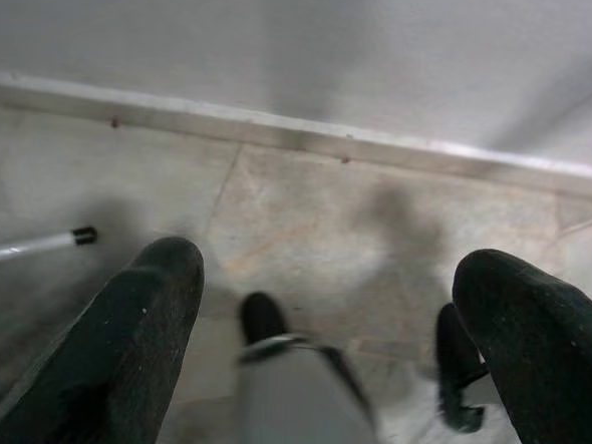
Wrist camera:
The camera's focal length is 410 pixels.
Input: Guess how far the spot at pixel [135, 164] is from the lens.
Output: 64.5 centimeters.
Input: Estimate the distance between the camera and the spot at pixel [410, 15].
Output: 36.0 centimeters.
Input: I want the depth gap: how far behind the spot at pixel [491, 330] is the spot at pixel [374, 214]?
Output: 56.7 centimeters.
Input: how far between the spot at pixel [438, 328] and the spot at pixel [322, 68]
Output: 42.9 centimeters.
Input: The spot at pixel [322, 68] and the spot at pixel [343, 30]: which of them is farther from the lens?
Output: The spot at pixel [322, 68].
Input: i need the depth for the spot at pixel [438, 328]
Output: 63.4 centimeters.
